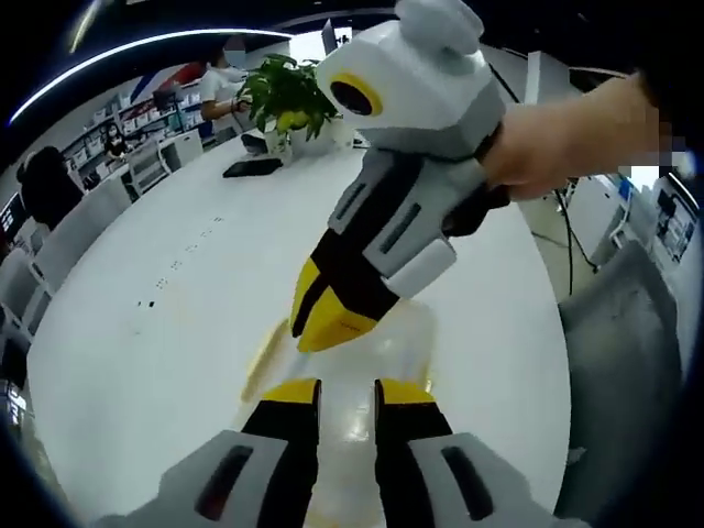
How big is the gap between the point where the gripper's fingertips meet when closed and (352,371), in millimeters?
91

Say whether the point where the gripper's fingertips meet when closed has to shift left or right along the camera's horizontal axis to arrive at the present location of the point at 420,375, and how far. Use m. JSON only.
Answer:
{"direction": "right", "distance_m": 0.070}

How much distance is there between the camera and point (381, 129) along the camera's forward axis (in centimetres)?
10.2

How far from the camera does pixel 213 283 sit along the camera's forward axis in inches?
11.07

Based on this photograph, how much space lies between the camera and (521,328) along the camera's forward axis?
0.726 feet

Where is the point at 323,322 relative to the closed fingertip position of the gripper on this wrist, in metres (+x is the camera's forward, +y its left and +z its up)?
(-0.005, 0.011, 0.024)

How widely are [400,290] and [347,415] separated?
0.461 feet

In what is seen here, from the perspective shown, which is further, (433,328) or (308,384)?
(433,328)

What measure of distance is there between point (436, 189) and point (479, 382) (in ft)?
0.643

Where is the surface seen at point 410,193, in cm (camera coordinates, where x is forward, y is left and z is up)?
(10.1, -2.8, 3.7)

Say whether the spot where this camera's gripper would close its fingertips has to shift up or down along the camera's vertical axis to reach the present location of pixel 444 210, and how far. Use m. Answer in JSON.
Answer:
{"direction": "up", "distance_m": 0.075}

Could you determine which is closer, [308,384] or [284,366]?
[308,384]

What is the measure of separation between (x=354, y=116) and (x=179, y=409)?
11.51 inches

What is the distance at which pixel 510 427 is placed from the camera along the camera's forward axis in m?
0.146

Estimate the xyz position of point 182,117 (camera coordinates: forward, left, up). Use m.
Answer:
(2.628, 2.986, 2.764)

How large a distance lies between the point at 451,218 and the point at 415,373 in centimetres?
16.4

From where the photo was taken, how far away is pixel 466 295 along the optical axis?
0.261m

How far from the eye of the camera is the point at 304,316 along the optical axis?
0.147 m

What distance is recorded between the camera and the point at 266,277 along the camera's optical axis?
286 mm

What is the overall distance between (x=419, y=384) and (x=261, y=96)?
677 millimetres

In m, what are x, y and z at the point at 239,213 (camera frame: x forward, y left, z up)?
(0.401, 0.210, 0.111)

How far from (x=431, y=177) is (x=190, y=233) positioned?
0.436 meters

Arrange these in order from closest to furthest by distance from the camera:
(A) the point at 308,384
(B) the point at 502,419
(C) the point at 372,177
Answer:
(A) the point at 308,384 < (C) the point at 372,177 < (B) the point at 502,419

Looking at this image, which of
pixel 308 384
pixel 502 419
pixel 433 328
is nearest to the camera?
pixel 308 384

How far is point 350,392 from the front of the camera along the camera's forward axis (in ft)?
0.624

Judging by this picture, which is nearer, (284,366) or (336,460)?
(336,460)

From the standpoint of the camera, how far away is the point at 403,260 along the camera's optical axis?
0.093 m
